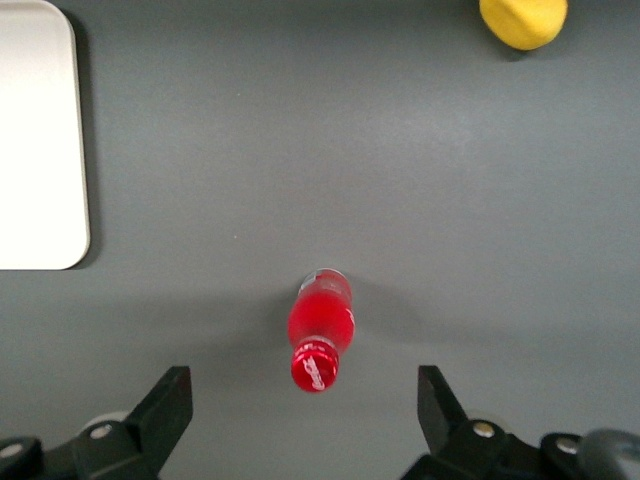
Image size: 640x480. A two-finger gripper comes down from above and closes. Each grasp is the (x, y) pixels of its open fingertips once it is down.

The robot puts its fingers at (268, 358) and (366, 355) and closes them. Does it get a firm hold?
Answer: Yes

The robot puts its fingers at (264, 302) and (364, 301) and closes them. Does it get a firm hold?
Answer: No

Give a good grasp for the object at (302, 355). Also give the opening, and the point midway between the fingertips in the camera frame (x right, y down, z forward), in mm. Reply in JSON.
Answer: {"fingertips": [[278, 347], [354, 355]], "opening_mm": 48, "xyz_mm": [-5, 70, 244]}

